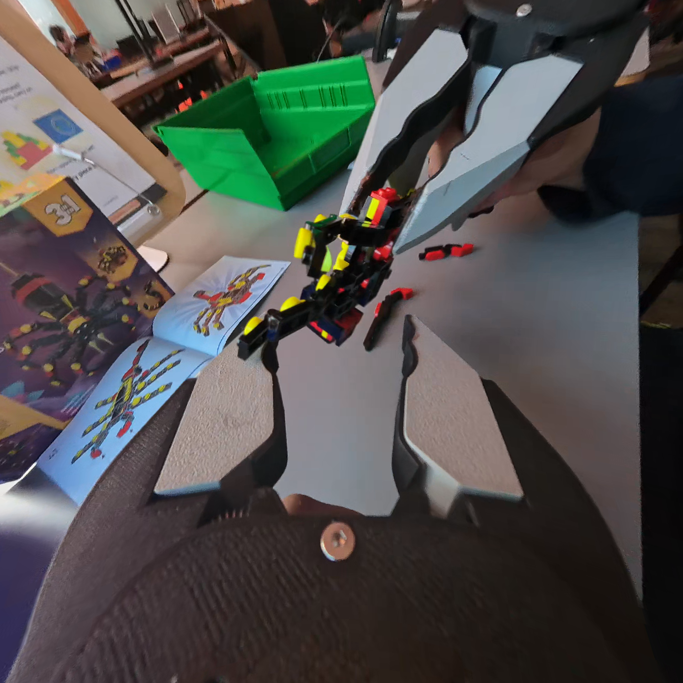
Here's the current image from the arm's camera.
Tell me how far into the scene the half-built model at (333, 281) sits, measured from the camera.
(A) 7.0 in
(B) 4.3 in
(B) 4.3 in
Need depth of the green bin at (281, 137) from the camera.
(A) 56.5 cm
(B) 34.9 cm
(A) 56.5 cm
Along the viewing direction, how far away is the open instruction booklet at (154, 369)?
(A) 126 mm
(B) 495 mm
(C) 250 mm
(C) 250 mm
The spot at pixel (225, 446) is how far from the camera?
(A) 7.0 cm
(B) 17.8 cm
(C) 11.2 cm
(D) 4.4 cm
(A) 7.0 cm
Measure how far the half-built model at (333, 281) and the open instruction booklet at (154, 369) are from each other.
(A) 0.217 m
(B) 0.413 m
(A) 0.217 m
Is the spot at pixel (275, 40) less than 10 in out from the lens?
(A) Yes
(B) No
(B) No
